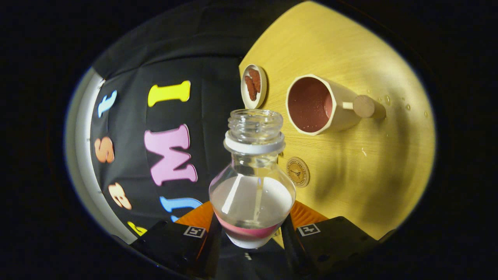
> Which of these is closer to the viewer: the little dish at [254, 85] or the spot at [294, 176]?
spot at [294, 176]
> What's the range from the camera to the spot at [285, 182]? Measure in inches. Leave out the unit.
3.4
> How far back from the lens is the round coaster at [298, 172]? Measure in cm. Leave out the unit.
32.7
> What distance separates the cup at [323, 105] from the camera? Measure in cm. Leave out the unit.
18.0
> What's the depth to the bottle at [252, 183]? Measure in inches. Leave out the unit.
3.1
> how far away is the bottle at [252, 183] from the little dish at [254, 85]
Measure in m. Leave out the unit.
0.468
